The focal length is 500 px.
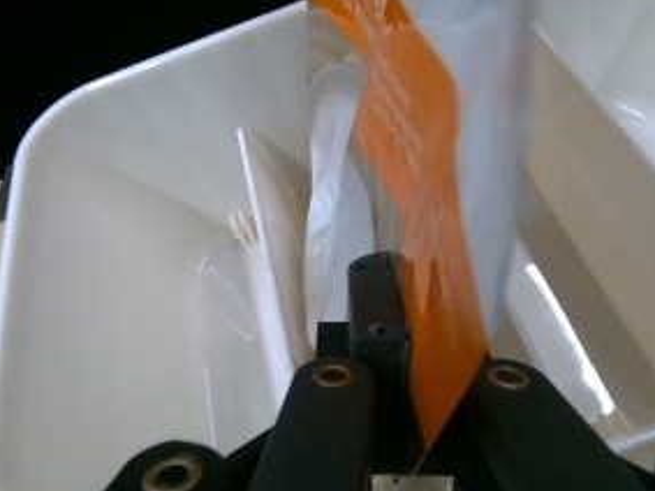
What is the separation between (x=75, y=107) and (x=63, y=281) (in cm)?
5.7

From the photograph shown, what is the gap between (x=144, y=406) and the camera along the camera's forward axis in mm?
161

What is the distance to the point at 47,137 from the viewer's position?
16.0 cm

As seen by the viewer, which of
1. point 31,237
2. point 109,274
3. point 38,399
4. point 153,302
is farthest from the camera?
point 153,302

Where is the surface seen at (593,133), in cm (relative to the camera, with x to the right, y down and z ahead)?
(8.3, -3.5, 15.4)

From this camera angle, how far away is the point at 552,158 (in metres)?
0.186

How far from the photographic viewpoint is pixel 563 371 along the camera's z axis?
0.546 feet

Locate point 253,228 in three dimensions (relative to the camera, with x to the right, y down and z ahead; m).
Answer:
(-0.033, -0.008, 0.225)

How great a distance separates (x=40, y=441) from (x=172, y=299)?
0.304 feet

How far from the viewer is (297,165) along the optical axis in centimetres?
20.0

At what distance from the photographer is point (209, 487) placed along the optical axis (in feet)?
0.179

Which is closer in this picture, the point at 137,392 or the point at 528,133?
the point at 137,392

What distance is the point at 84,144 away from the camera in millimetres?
170

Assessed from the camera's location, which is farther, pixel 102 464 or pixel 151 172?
pixel 151 172

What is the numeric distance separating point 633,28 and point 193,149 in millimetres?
174

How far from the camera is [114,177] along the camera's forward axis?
18.3 centimetres

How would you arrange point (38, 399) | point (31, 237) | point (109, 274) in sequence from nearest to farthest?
point (38, 399) < point (31, 237) < point (109, 274)

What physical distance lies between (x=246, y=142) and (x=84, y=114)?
53 millimetres

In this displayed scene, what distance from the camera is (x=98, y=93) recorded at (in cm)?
16.5

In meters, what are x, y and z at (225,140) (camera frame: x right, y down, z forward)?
(-0.038, -0.039, 0.190)

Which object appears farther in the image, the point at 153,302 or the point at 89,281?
the point at 153,302

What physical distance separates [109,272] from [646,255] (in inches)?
6.76

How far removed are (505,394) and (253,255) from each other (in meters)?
0.168
